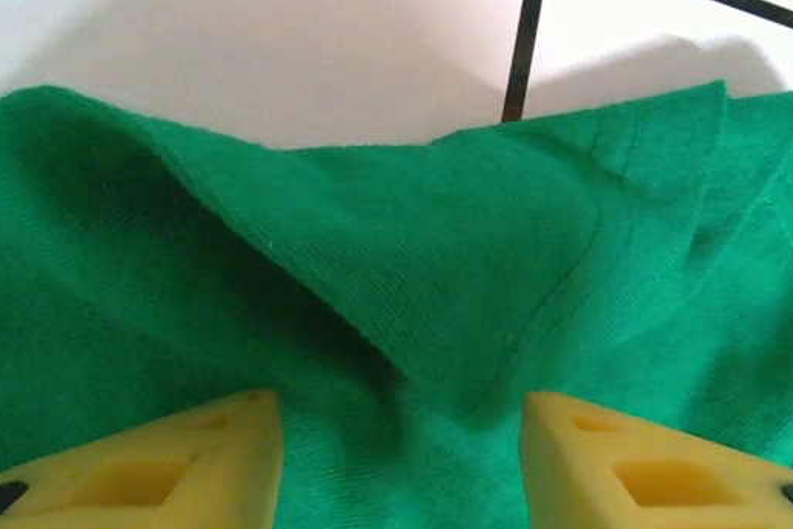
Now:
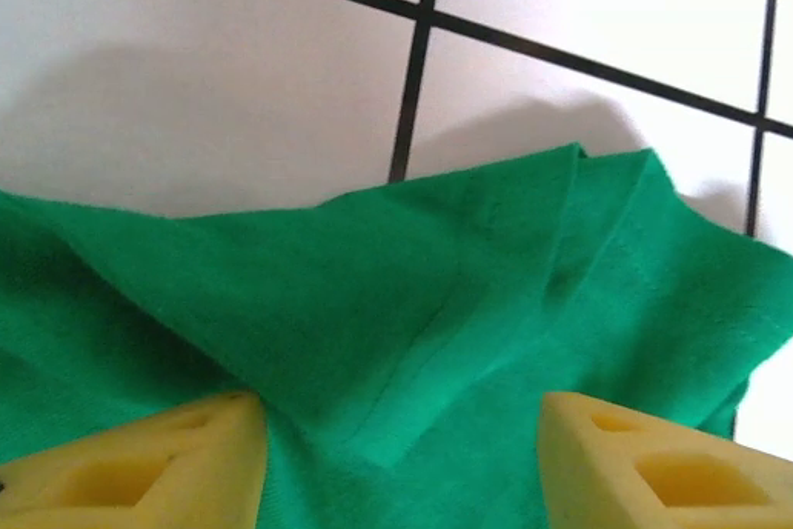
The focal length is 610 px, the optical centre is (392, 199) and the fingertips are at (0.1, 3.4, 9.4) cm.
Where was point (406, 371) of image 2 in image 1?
[533, 336]
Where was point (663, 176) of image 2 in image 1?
out of view
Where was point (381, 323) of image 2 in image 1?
[514, 276]
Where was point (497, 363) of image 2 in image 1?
[627, 334]
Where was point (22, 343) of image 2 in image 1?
[97, 286]
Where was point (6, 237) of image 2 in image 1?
[86, 154]
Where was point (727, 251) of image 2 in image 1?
out of view
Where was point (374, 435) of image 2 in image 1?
[492, 409]
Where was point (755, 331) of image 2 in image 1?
out of view
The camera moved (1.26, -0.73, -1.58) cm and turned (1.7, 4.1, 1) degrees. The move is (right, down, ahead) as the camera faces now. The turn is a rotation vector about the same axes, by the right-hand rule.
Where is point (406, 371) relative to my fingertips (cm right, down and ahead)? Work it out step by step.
In image 1: (533, 336)
Lens distortion: small
With the camera's turn undone = (533, 336) rotated by (-1.7, -4.1, -1) degrees = (491, 351)
Shift in x = 491 - 406 = 85 px
Pixels from centre = 491 - 392 = 99 px
Depth = (focal length * move right - pixels from centre * move ahead) / shift = (610 * 1.26 - 99 * (-1.58)) / 85 = (768.6 - (-156.42)) / 85 = 925.02 / 85 = 10.9 cm
Right of the camera = (x - centre x) * depth / focal length = (406 - 392) * 10.9 / 610 = 0.3 cm
Down from the camera = (y - centre y) * depth / focal length = (371 - 199) * 10.9 / 610 = 3.1 cm
Offset = (right, down, depth) - fingertips = (0.3, 3.1, 10.9) - (0.1, 3.4, 9.4) = (0.2, -0.3, 1.5) cm
Would closing now pinch that exact spot? no
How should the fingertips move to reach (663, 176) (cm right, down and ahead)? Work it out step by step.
In image 1: out of view, so can't triangulate
Depth by eye ≈ 13.9 cm
Right of the camera = (x - centre x) * depth / focal length = (663 - 392) * 13.9 / 610 = 6.2 cm
Down from the camera = (y - centre y) * depth / focal length = (176 - 199) * 13.9 / 610 = -0.5 cm
Offset = (right, down, depth) - fingertips = (6.2, -0.5, 13.9) - (0.1, 3.4, 9.4) = (6.1, -3.9, 4.5) cm
Would closing now pinch that exact spot? no
